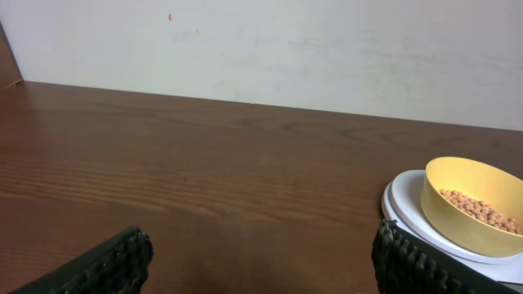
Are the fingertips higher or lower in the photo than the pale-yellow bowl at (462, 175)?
lower
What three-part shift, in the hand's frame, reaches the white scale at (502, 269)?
9.4 inches right, 6.0 inches down and 4.4 inches forward
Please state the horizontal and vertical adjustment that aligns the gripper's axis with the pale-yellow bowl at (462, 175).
9.7 inches right and 4.0 inches down
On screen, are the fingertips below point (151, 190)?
yes
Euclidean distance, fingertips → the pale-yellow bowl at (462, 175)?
13.2 inches
